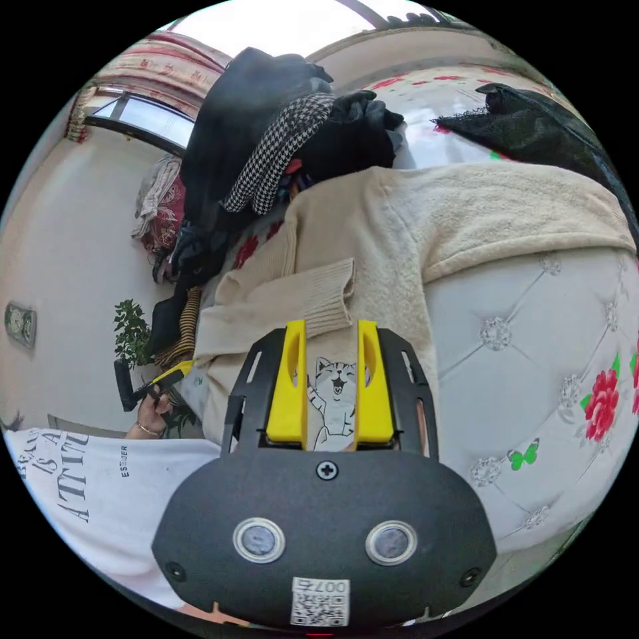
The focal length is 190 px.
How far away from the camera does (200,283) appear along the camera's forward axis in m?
1.034

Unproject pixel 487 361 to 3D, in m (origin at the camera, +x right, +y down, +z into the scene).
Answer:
(0.213, 0.045, 0.180)

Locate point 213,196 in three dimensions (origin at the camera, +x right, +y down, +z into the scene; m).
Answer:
(-0.316, -0.381, 0.423)

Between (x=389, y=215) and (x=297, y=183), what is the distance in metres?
0.312

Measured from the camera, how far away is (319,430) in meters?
0.277

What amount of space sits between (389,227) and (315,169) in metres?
0.265

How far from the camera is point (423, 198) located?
25.5 cm

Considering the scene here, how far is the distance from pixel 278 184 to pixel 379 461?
59.2 centimetres

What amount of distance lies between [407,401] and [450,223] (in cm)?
29.7

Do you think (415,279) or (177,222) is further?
(177,222)

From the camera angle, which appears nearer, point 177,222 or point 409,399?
point 409,399

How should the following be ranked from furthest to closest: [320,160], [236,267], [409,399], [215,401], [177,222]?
[177,222]
[236,267]
[215,401]
[320,160]
[409,399]

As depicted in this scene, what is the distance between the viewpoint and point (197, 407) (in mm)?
694

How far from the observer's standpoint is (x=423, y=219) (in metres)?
0.243

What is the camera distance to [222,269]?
0.890 metres

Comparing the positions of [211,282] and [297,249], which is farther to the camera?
[211,282]

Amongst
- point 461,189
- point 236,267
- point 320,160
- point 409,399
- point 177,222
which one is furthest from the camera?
point 177,222

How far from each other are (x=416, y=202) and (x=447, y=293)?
0.571 ft

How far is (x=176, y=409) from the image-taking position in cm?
145.4

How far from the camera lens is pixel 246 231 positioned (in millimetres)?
808

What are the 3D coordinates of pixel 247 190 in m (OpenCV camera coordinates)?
(-0.206, -0.377, 0.421)

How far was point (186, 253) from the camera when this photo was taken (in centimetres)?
81.1

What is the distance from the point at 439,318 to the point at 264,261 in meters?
0.460
